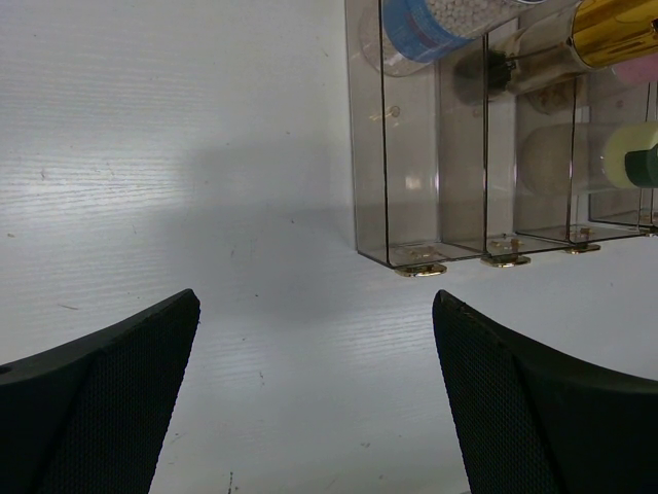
how much further is point [390, 213] than point [511, 403] from the cam
I need it in centimetres. Round it. Return JSON.
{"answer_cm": 25}

When you look at this photo, can you tell me which of the two, point [624, 196] or point [600, 161], is positioned farther away from the camera that took it? Return JSON.
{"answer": "point [624, 196]"}

Point [621, 96]: how much farther than point [155, 401] (centimetres)? Round it. Return JSON.
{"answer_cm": 27}

Need depth of point [257, 55] from the camera. I need it in centimetres. Round it. Return JSON.
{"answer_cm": 28}

Between point [511, 403] and point [624, 196], how far is it (centimetres)? Round it. Return JSON.
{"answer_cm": 43}

